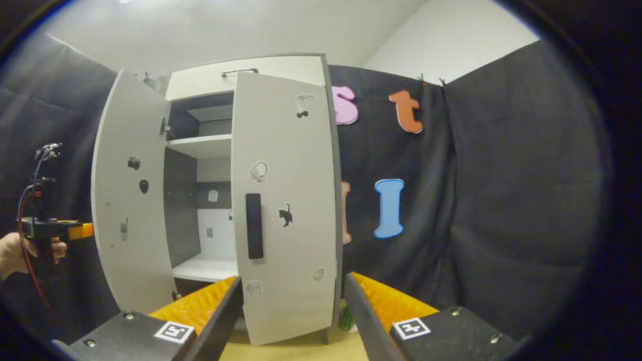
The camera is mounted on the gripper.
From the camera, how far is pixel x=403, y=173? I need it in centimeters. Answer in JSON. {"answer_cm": 99.8}
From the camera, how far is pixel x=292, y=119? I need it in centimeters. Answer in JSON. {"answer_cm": 46.9}
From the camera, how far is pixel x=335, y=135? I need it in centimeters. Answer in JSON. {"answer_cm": 54.6}
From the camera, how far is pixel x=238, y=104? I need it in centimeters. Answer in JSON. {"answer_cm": 38.8}
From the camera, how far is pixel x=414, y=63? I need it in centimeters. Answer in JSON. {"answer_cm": 147.0}
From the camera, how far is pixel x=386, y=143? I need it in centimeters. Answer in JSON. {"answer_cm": 98.9}
